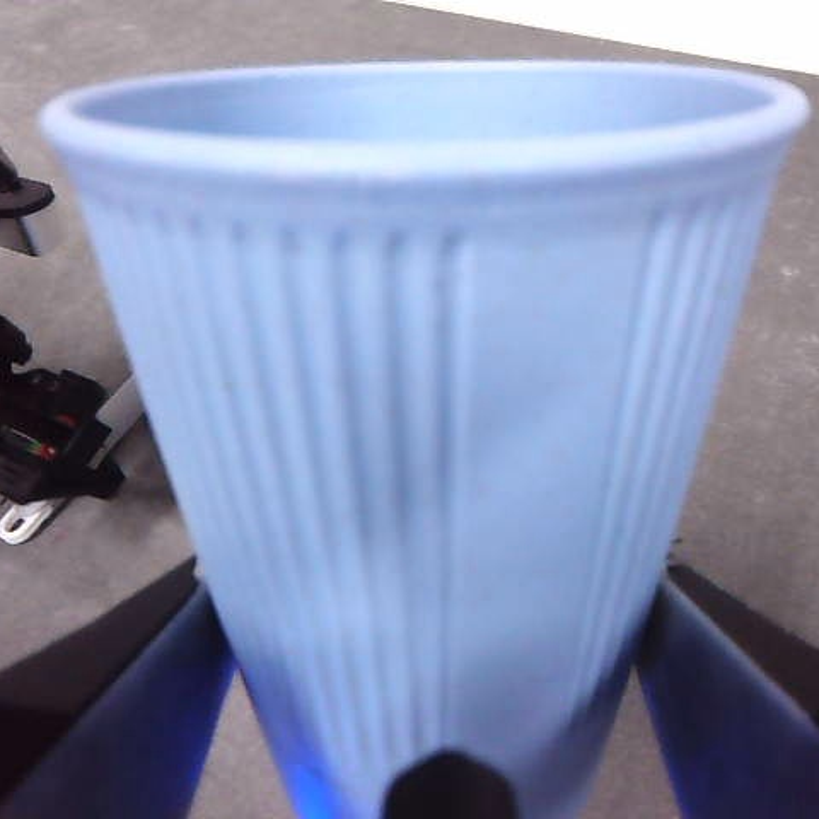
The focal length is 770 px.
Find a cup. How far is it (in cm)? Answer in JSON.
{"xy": [442, 391], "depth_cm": 6.4}
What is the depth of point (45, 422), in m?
0.352
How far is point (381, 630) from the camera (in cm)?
8.1
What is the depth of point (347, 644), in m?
0.083
